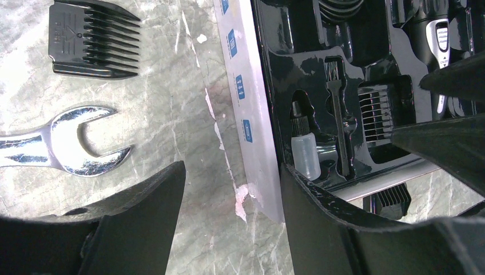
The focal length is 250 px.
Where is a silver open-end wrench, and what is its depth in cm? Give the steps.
Location: (68, 144)
Edges: (65, 110), (65, 171)
Apparent size = 171 - 110 = 61 px
Actual size: about 3.9 cm
Distance from the camera = focal length * actual size / apparent size = 250 * 3.9 / 61 = 16.0 cm
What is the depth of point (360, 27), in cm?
18.1
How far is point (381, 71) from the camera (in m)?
0.18
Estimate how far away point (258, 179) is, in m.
0.17
